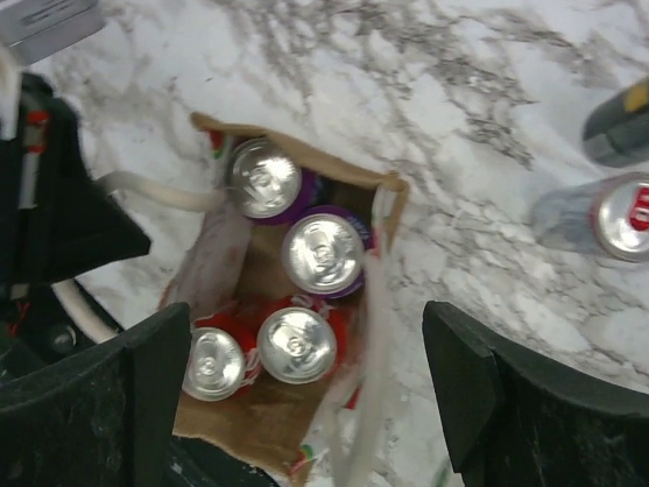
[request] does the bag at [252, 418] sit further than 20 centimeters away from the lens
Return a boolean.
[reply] true
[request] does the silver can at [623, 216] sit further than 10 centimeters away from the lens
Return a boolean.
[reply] true
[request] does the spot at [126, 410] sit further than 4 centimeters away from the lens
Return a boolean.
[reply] true
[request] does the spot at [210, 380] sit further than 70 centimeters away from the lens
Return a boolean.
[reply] false
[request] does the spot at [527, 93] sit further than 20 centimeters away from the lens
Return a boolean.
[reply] true
